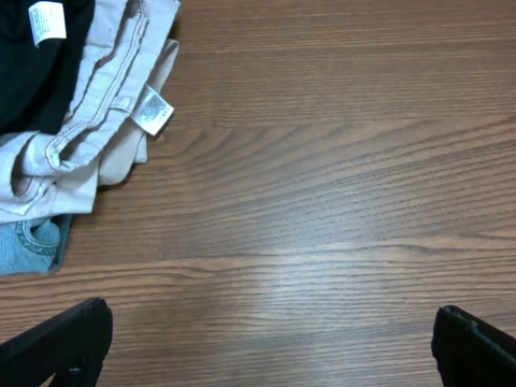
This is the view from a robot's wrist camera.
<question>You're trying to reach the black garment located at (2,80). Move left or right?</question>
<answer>left</answer>
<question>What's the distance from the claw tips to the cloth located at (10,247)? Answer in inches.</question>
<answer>10.1 inches</answer>
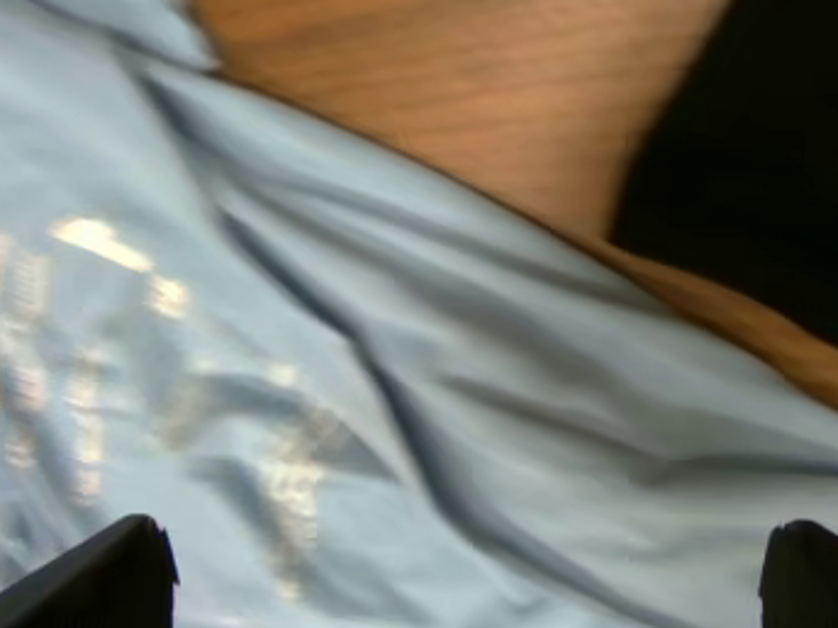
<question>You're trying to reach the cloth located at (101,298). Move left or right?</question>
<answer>left</answer>
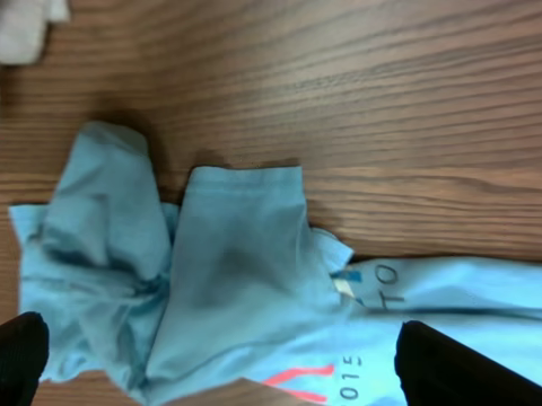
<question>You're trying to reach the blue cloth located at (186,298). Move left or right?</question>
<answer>left</answer>
